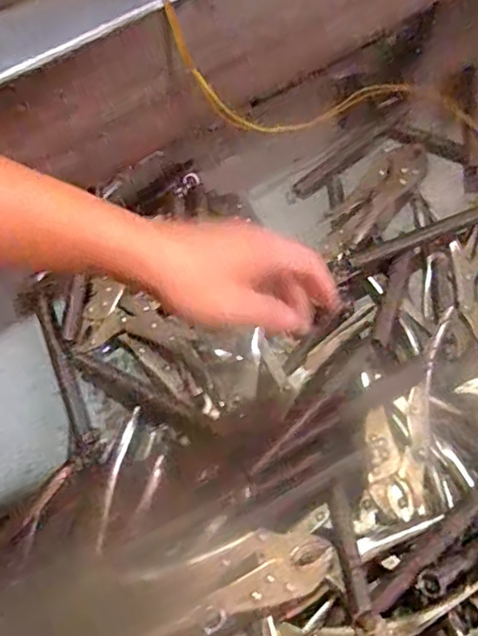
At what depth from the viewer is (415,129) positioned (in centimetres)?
78.4

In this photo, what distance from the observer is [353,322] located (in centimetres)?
63.0

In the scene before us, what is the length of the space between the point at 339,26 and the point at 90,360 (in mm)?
474

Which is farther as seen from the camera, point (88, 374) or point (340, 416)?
point (88, 374)

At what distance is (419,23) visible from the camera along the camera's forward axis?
83.5cm

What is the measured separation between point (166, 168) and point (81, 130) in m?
0.213

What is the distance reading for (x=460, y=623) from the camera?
517 mm

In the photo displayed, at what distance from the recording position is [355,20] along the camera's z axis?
2.258ft

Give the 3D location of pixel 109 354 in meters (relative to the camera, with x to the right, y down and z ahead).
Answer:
(-0.149, 0.042, 0.694)

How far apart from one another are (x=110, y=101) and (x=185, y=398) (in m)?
0.313

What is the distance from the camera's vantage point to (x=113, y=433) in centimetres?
65.9

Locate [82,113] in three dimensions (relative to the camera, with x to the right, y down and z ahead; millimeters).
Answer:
(-154, -203, 594)

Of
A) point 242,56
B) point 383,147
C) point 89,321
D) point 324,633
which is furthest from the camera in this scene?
point 383,147

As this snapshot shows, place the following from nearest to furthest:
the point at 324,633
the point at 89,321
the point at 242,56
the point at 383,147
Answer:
the point at 324,633 → the point at 242,56 → the point at 89,321 → the point at 383,147

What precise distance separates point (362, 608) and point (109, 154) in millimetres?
525

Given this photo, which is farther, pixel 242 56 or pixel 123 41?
pixel 242 56

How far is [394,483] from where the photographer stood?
0.588m

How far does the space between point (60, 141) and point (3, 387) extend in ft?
0.944

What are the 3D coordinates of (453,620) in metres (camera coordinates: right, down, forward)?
(0.184, 0.260, 0.520)

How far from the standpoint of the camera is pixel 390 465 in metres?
0.593

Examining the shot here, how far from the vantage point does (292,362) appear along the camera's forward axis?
63.5 centimetres

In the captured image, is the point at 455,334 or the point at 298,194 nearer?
the point at 455,334

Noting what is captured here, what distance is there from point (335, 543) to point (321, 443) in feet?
0.304
